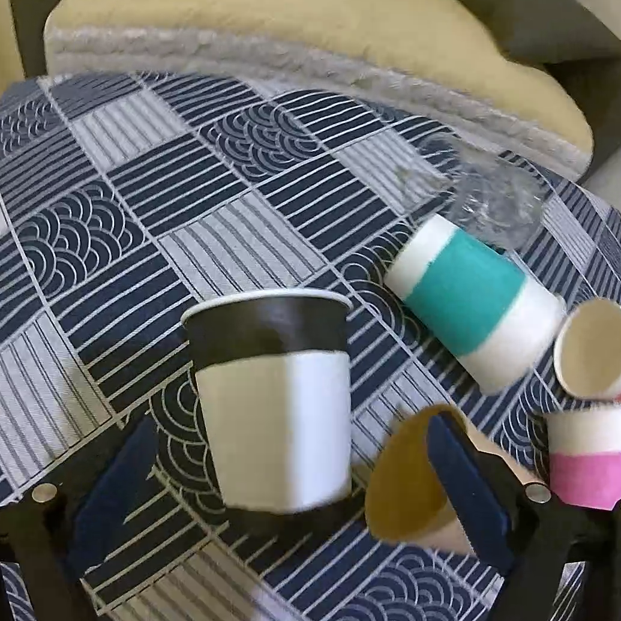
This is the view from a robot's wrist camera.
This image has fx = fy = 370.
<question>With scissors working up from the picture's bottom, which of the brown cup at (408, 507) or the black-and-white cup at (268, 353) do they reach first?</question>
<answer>The brown cup</answer>
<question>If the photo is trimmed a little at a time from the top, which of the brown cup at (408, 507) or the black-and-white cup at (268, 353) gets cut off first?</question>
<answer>The black-and-white cup</answer>
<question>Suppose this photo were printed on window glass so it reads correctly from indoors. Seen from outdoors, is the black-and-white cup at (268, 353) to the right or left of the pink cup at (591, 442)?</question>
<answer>Right</answer>
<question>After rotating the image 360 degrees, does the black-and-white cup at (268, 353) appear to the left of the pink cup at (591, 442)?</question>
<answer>Yes</answer>
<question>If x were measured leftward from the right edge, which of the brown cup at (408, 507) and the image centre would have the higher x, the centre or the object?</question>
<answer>The centre</answer>
